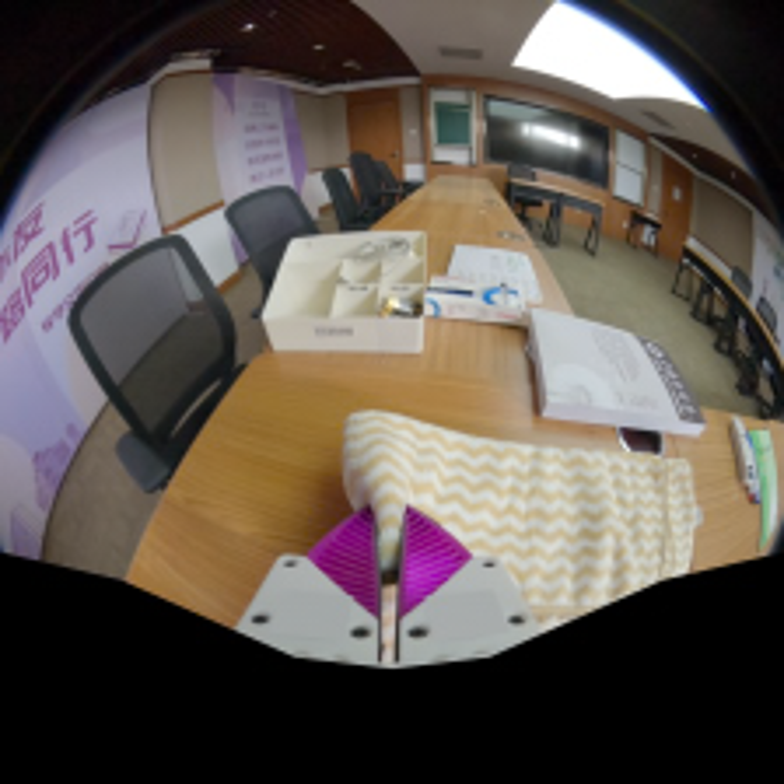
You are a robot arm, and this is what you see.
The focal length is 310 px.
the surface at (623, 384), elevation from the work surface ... 2.7 centimetres.
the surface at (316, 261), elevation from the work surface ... 8.5 centimetres.
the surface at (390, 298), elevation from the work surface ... 6.2 centimetres.
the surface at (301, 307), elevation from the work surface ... 2.9 centimetres.
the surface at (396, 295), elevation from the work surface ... 6.2 centimetres.
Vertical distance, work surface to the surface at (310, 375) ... 0.0 centimetres.
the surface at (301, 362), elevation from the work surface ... 0.0 centimetres.
